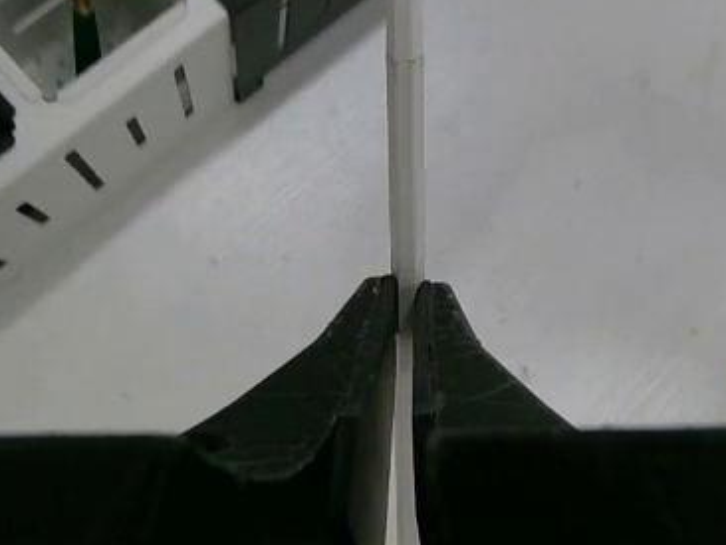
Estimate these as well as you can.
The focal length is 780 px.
30 cm: is the spot at 318,199 farther than that from the camera?
=> Yep
How far back from the lens is the spot at 490,113 (cm)?
=> 49.9 cm
Camera-to-spot at 554,302 range (cm)?
=> 49.1 cm
How far away from the viewer does the white container at 112,111 sit (cm)?
=> 34.9 cm
Please report the distance between the lens and the spot at 461,220. I need it in cm.
=> 48.9 cm
How far is the white container at 112,111 to the spot at 490,113 (cm)?
=> 24.8 cm
